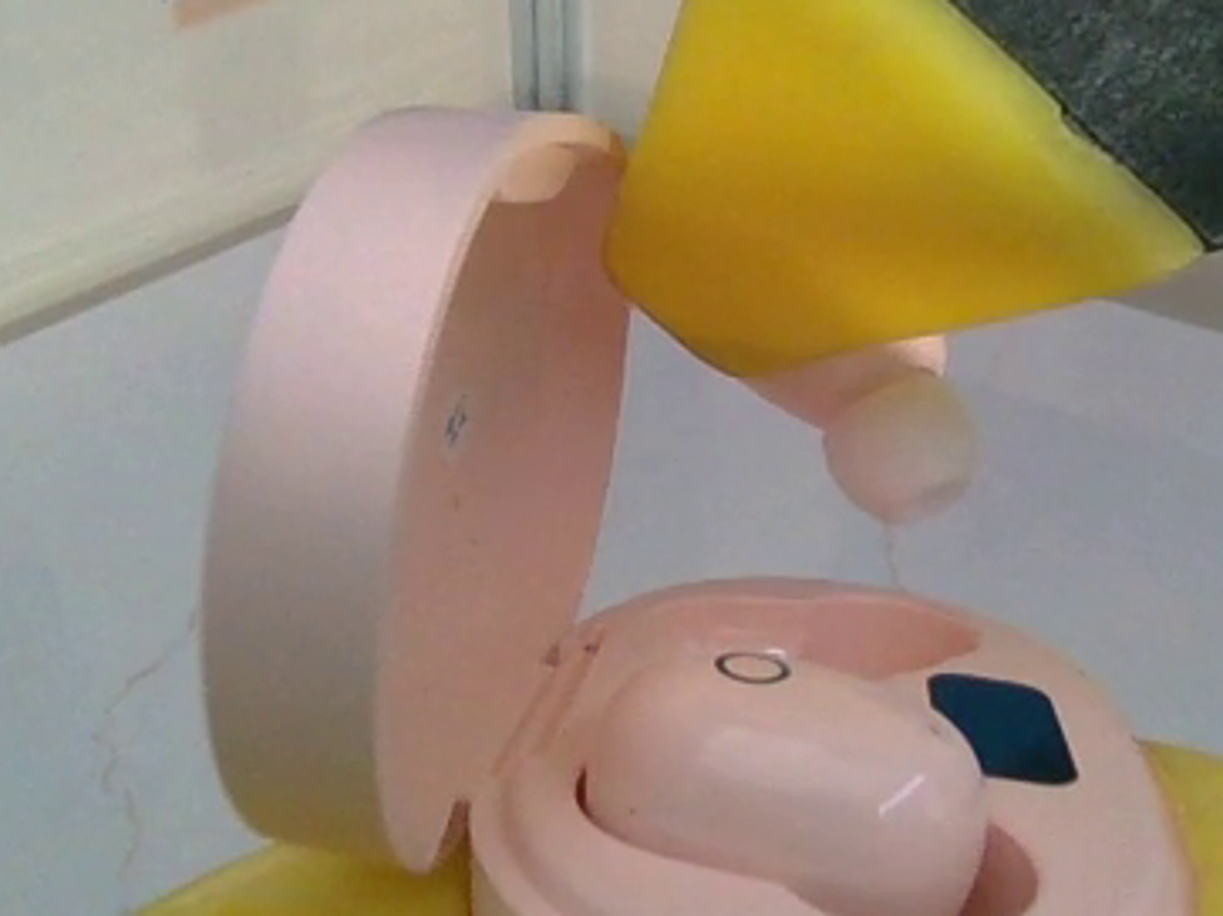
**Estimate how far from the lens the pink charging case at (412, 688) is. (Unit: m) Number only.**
0.060

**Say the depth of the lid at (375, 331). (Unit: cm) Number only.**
5.4

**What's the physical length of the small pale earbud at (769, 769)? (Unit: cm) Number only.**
2.0

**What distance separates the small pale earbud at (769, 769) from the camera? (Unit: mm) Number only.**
65

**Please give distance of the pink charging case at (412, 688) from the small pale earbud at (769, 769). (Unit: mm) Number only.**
17

